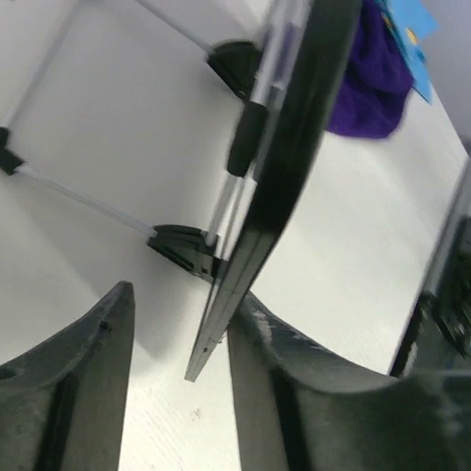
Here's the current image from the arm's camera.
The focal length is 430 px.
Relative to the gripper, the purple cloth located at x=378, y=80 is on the right.
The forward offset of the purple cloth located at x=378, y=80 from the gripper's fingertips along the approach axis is 32 centimeters.
